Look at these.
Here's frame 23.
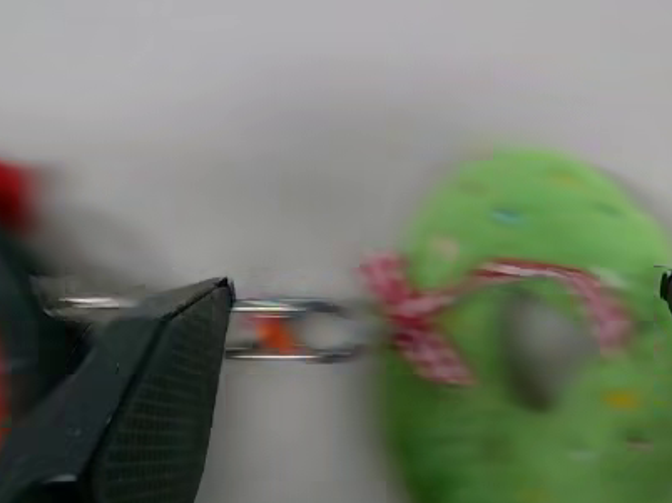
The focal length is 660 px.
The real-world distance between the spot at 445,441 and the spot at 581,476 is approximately 0.9 inches.
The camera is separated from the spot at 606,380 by 4.6 inches.
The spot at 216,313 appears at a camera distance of 3.9 inches.
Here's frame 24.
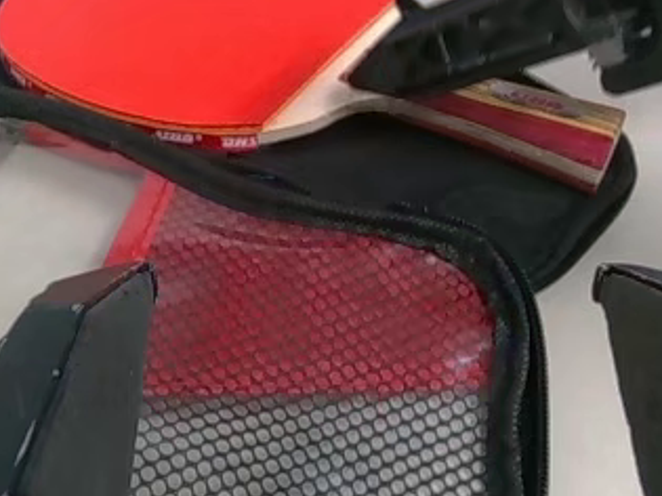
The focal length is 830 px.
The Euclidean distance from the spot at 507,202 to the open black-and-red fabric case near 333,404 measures 3.8 inches.
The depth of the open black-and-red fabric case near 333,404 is 8.4 inches.
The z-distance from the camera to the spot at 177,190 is 9.9 inches.
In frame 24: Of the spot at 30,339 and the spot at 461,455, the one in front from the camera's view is the spot at 30,339.
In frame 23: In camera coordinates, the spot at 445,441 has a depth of 4.6 inches.
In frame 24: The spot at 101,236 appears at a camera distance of 10.1 inches.
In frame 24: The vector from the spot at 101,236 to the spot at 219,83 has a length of 3.0 inches.
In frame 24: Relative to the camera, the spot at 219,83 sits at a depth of 11.7 inches.
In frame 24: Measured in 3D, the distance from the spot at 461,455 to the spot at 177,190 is 4.5 inches.
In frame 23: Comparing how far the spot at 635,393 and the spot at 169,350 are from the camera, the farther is the spot at 635,393.
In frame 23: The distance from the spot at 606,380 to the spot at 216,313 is 2.7 inches.
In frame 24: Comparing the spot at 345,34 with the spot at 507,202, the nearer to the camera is the spot at 507,202.
